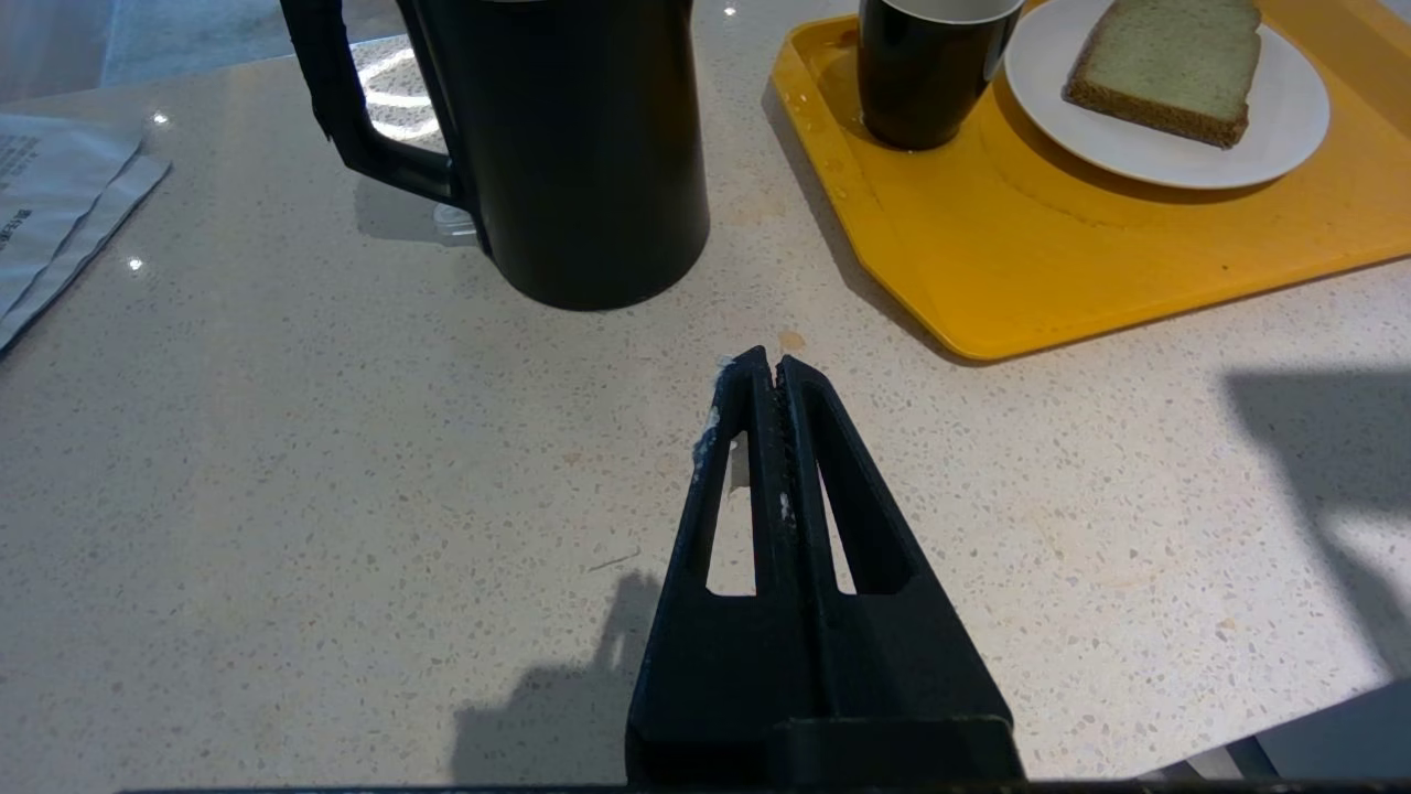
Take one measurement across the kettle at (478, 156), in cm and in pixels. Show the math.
Actual size ≈ 18.2 cm
Edges: (340, 156), (702, 156)
Size in pixels = 702 - 340 = 362 px
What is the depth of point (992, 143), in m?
0.471
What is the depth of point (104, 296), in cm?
41.9
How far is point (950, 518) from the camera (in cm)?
34.5
